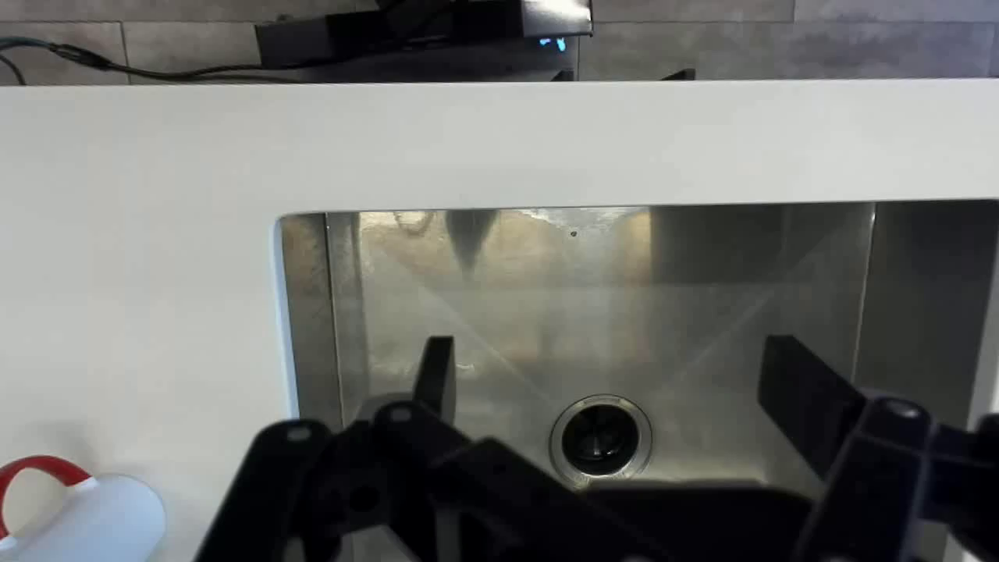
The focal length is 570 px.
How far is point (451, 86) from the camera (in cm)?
38.2
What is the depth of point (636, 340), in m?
0.614
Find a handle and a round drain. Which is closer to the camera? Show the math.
Handle: pixel (60, 469), depth ~ 39.2 cm
Round drain: pixel (602, 434), depth ~ 64.0 cm
Compare the depths: 39.2 < 64.0
Answer: handle
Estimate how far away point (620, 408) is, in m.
0.634
